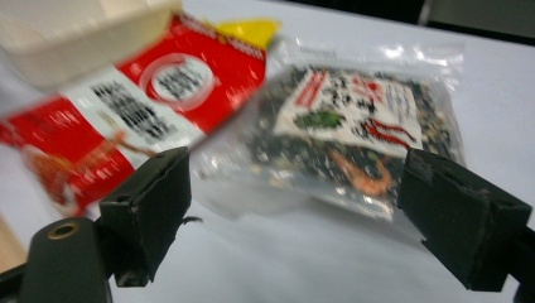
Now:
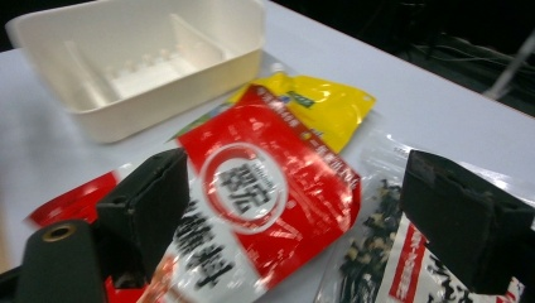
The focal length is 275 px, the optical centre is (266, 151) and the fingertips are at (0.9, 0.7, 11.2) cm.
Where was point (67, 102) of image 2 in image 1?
[4, 44]
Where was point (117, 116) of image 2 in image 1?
[57, 60]
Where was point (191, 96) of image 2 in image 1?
[125, 42]
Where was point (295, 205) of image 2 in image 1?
[221, 83]
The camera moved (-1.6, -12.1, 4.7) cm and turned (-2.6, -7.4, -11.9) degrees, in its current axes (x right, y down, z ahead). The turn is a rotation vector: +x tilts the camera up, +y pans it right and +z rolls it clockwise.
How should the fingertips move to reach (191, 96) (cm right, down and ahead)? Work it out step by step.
In image 1: (125, 42)
Lens distortion: small
Corrected for the turn = (125, 42) rotated by (2.6, 7.4, 11.9) degrees = (190, 11)
Shift in y = 11 - 96 = -85 px
Pixels from centre = 11 - 151 = -140 px
Depth = (focal length * move down - pixels from centre * move ahead) / shift = (275 * (-12.1) - (-140) * 4.7) / (-85) = (-3327.5 - (-658)) / (-85) = -2669.5 / (-85) = 31.4 cm
Right of the camera = (x - centre x) * depth / focal length = (191 - 266) * 31.4 / 275 = -8.6 cm
Down from the camera = (y - centre y) * depth / focal length = (96 - 151) * 31.4 / 275 = -6.3 cm
From the fingertips = (right, down, depth) - fingertips = (-8.6, -6.3, 31.4) - (0.9, 0.7, 11.2) = (-9.5, -7.0, 20.2) cm
Between the fingers? no
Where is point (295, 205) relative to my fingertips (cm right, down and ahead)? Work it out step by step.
In image 1: (221, 83)
Lens distortion: small
Corrected for the turn = (221, 83) rotated by (2.6, 7.4, 11.9) degrees = (273, 66)
Shift in y = 66 - 205 = -139 px
Pixels from centre = 66 - 151 = -85 px
Depth = (focal length * move down - pixels from centre * move ahead) / shift = (275 * (-12.1) - (-85) * 4.7) / (-139) = (-3327.5 - (-399.5)) / (-139) = -2928 / (-139) = 21.1 cm
Right of the camera = (x - centre x) * depth / focal length = (295 - 266) * 21.1 / 275 = 2.2 cm
Down from the camera = (y - centre y) * depth / focal length = (205 - 151) * 21.1 / 275 = 4.1 cm
From the fingertips = (right, down, depth) - fingertips = (2.2, 4.1, 21.1) - (0.9, 0.7, 11.2) = (1.3, 3.4, 9.9) cm
Between the fingers? no
